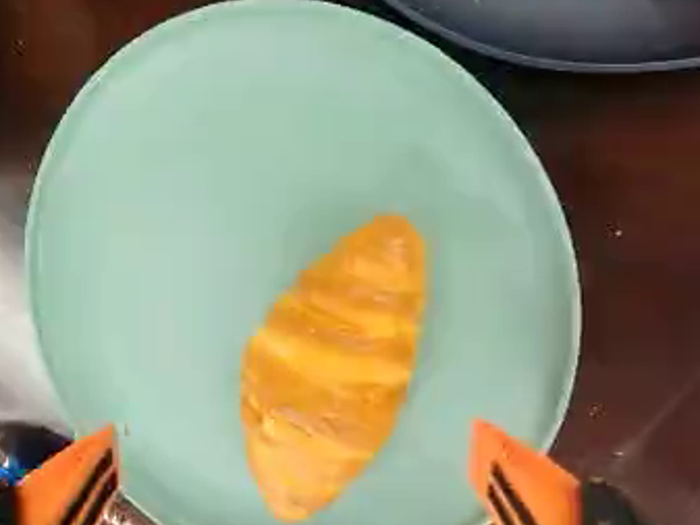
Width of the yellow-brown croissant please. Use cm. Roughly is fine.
around 6 cm
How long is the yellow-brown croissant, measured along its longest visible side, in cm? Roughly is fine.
around 13 cm
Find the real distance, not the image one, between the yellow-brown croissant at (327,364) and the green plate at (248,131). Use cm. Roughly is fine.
around 10 cm
